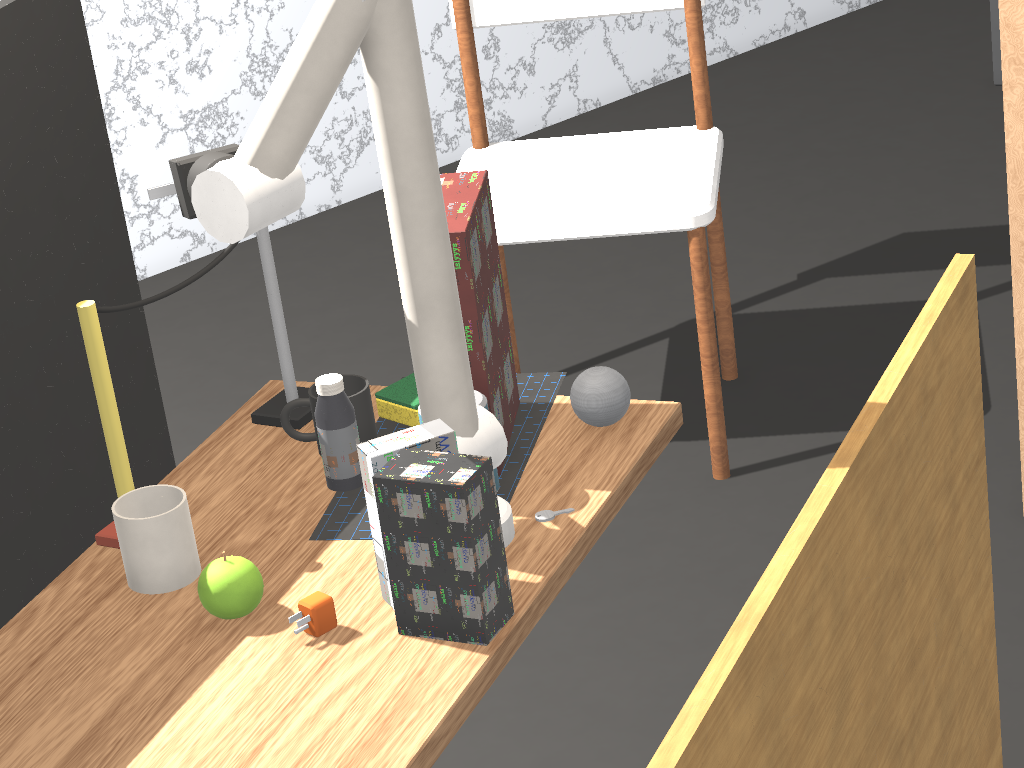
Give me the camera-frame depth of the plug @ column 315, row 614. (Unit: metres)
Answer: 2.4 m
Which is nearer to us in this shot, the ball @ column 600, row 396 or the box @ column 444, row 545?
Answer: the box
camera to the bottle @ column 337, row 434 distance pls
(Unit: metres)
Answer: 2.7 m
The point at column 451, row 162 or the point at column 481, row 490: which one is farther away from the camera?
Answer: the point at column 451, row 162
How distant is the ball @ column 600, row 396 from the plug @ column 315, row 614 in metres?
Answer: 0.5 m
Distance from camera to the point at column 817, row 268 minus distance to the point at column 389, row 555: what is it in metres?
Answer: 2.4 m
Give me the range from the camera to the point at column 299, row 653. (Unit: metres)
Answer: 2.4 m
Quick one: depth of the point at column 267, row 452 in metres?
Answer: 2.8 m
